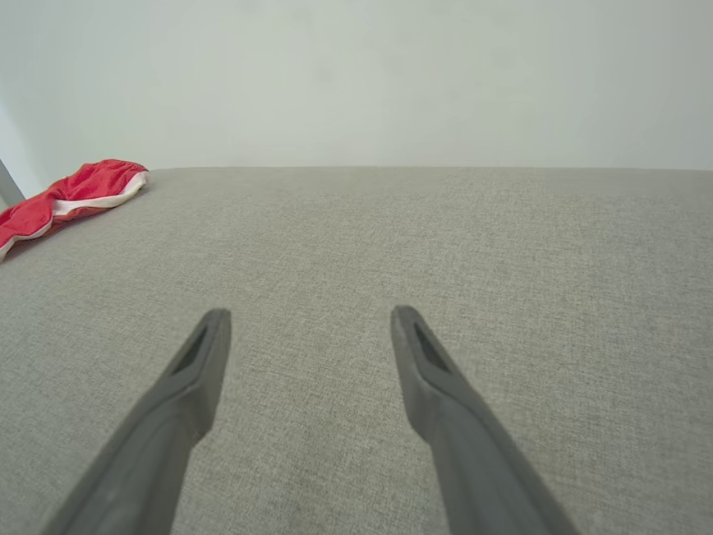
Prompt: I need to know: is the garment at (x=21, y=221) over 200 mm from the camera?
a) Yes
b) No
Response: a

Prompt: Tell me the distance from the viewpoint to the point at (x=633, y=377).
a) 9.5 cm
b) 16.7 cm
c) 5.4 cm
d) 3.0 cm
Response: b

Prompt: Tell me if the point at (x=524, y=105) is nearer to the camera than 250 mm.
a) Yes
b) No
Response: b

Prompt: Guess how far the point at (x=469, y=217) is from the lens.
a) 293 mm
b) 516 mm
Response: a

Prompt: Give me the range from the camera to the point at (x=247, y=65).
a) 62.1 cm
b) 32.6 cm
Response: a

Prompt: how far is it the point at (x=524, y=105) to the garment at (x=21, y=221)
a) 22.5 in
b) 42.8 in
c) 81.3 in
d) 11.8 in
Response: a

